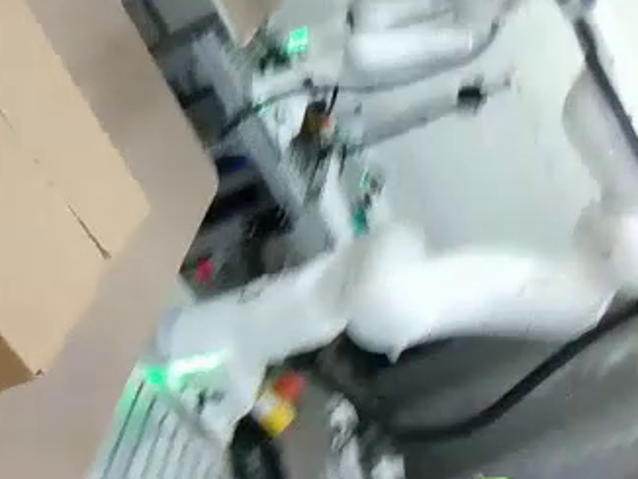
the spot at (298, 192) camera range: 198.8 cm
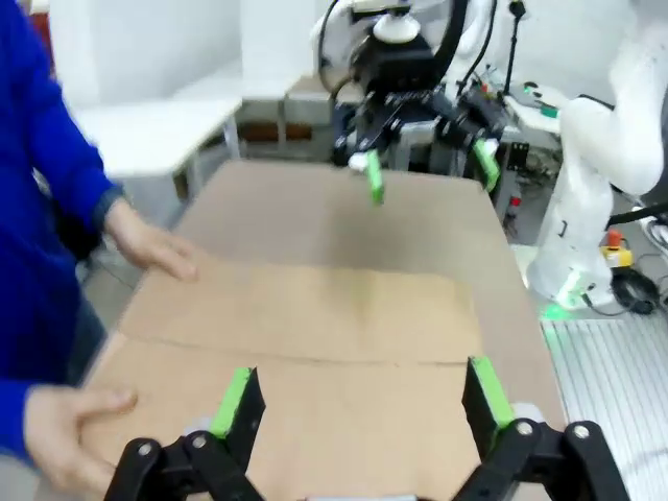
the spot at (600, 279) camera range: 63.8 cm
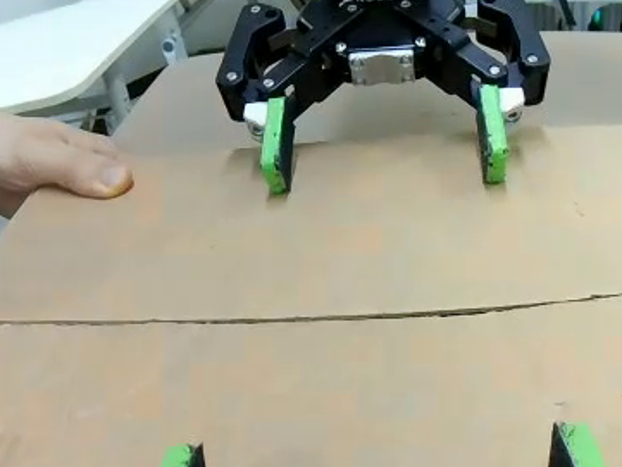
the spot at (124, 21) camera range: 99.0 cm
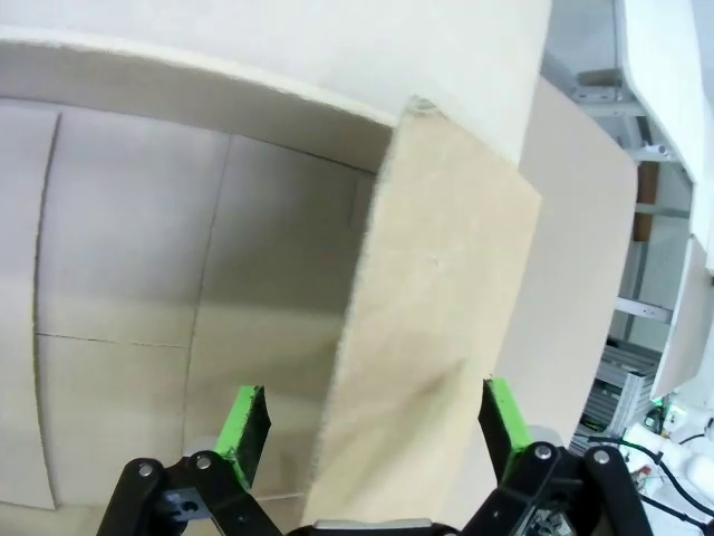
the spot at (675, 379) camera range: 118.1 cm
